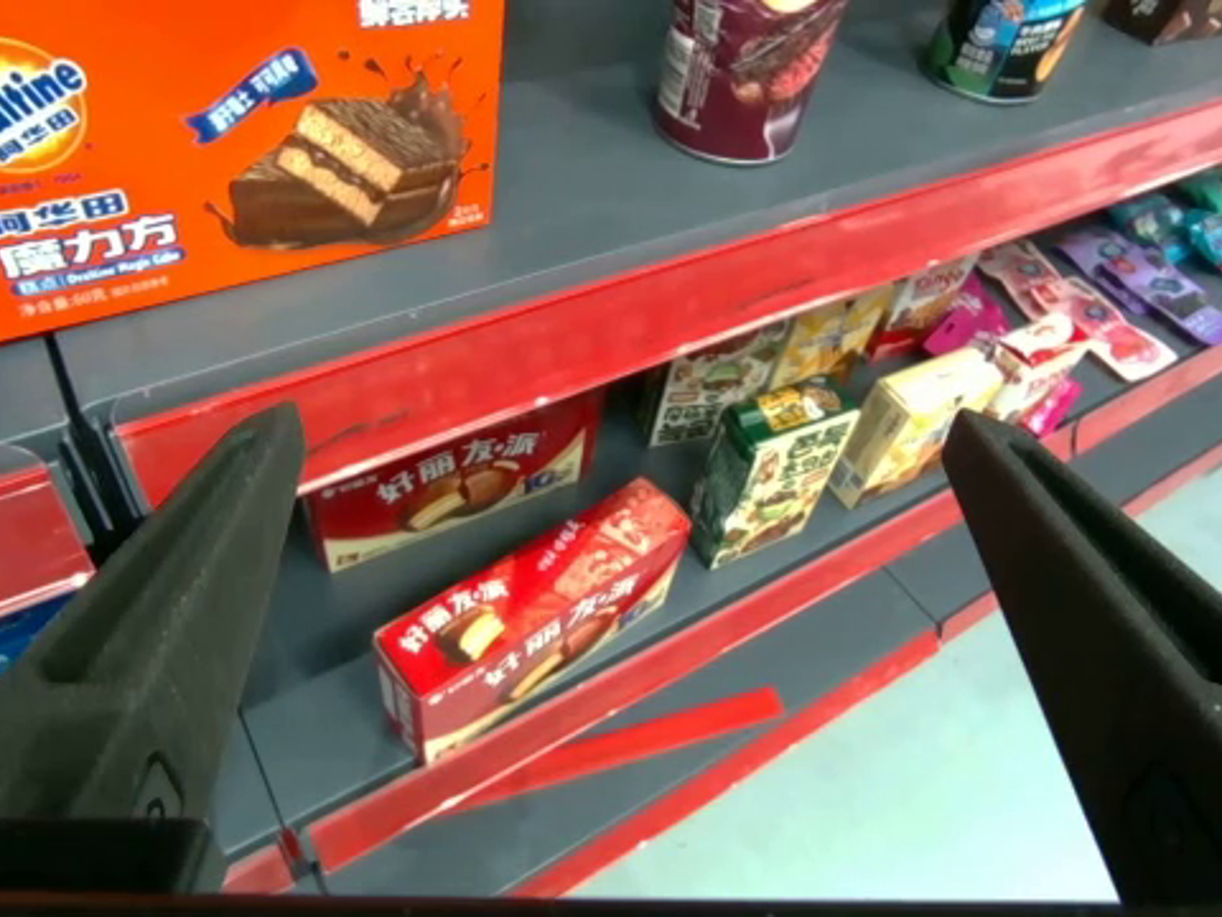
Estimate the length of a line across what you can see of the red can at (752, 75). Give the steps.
Real size: about 6.1 cm
Edge pixels: (666, 60), (811, 86)
Apparent size = sqrt((811 - 666)^2 + (86 - 60)^2) = 147 px
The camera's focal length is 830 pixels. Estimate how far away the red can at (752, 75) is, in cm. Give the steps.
Depth = focal length * real size / apparent size = 830 * 6.1 / 147 = 34.4 cm
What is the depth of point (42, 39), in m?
0.201
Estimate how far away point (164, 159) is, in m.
0.237
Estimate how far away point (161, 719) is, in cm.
8.0
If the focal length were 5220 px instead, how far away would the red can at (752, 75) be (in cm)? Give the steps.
Depth = focal length * real size / apparent size = 5220 * 6.1 / 147 = 216.6 cm
